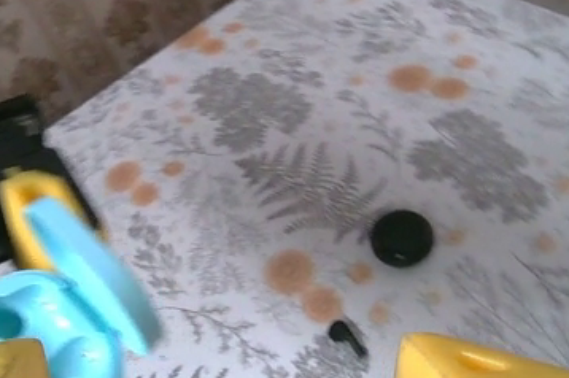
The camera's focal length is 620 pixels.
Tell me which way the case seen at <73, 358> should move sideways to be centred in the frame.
Right

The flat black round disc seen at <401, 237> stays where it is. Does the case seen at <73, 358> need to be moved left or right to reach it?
Right

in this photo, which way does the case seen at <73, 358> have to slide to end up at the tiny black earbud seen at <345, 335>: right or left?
Right

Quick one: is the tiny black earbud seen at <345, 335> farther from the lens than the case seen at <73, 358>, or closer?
Farther

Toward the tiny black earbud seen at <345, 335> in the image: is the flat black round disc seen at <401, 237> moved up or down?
Down

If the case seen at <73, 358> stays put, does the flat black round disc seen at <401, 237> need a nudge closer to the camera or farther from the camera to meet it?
Closer

